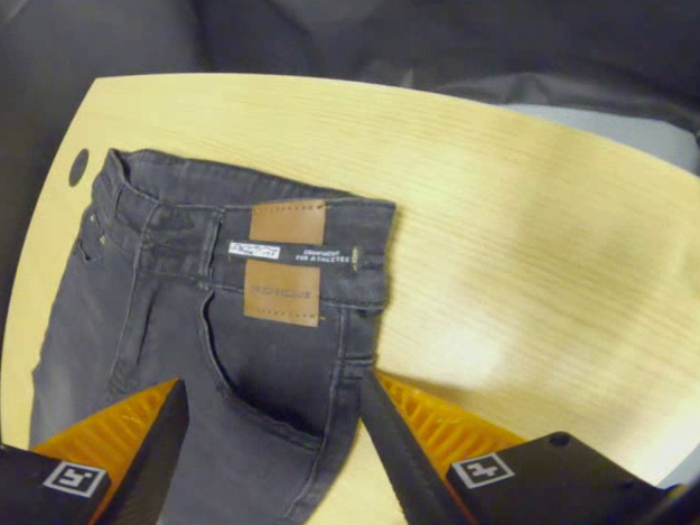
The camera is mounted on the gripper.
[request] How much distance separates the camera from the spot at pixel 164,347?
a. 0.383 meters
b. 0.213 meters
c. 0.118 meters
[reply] b.
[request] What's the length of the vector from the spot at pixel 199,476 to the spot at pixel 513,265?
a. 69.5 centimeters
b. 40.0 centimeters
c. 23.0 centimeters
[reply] c.
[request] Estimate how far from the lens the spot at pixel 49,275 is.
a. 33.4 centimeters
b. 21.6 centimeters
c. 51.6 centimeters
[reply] a.
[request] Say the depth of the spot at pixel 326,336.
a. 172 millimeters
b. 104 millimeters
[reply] a.
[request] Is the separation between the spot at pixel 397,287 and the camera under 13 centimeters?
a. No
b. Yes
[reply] a.
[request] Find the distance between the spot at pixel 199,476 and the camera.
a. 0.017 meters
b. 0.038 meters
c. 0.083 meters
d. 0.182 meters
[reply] d.
